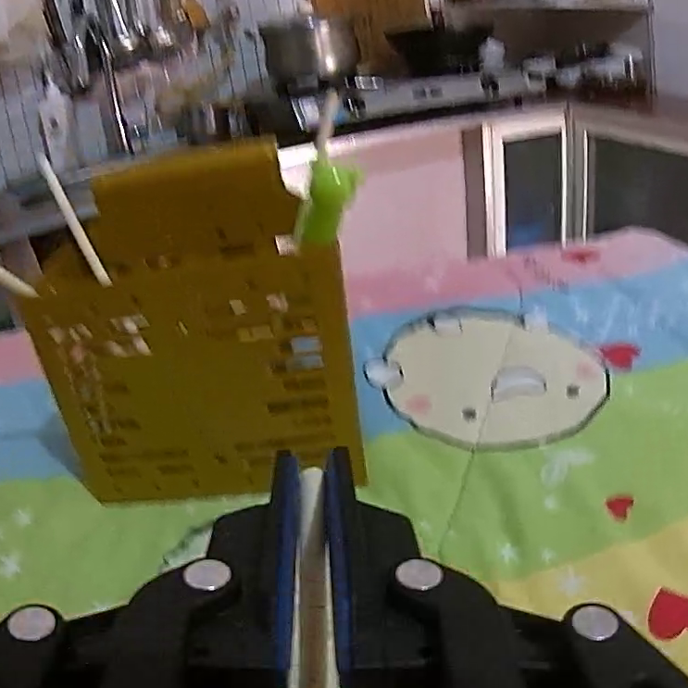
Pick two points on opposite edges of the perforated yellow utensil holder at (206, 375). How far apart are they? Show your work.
True size ≈ 18.8 cm
Opposite edges: (183, 152), (199, 498)
Apparent size = √((199 − 183)² + (498 − 152)²) = 346 px
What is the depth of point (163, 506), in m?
0.29
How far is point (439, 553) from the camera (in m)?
0.23
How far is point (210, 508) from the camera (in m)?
0.28
